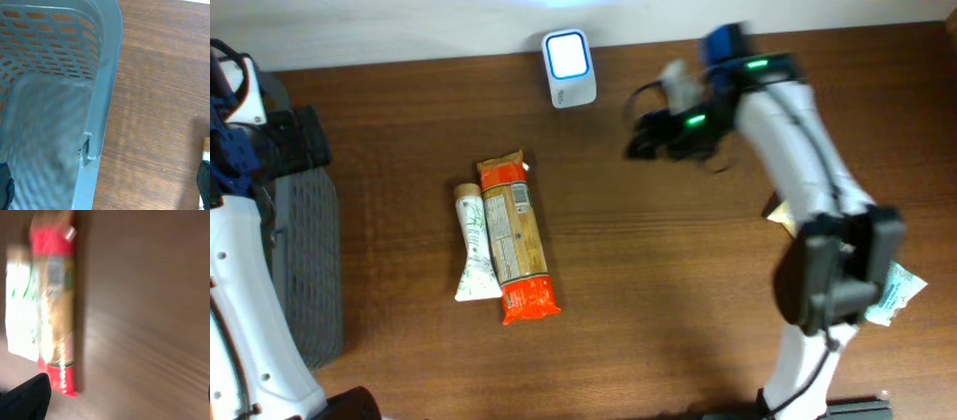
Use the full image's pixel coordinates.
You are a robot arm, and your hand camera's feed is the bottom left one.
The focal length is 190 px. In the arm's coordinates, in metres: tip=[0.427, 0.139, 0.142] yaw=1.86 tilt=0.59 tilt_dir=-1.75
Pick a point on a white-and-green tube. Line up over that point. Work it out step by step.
White-and-green tube: at (23, 310)
Spot straight below the gripper: (195, 325)
Offset right in the picture ≈ -0.298 m
Offset up in the picture ≈ -0.003 m
Picture right, in the arm's axes = (cos(yaw), sin(yaw)) = (cos(1.86), sin(1.86)) = (-0.285, 0.958)
Picture up, in the arm's axes = (-sin(yaw), cos(yaw)) = (-0.958, -0.285)
Move = offset right × picture right + offset up × picture up = -0.298 × (-0.285, 0.958) + (-0.003) × (-0.958, -0.285) = (0.088, -0.285) m
Target = tip + move = (0.427, 0.139) + (0.088, -0.285) = (0.515, -0.146) m
Distance to move = √(0.088² + (-0.285)²) = 0.298 m
Already lined up (within 0.02 m)? 0.298 ≥ 0.02, so no
